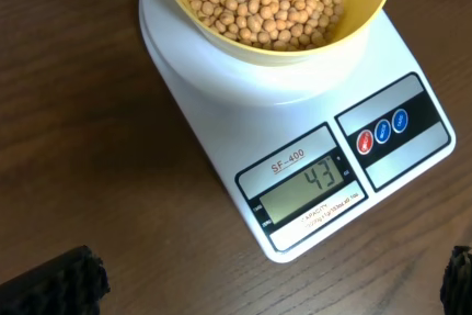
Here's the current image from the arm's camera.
Q1. State whether the white digital scale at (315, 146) appears left or right of the gripper. Tell me briefly.
A1. Right, as far as I can tell.

Q2. How far ahead of your fingertips is the display, counting only the way the gripper faces? Tell me briefly.
A2. 12 cm in the pointing direction.

Q3. What is the lateral distance, with direction, from the gripper tips to the display? Tell me briefly.
A3. About 2 cm to the right.

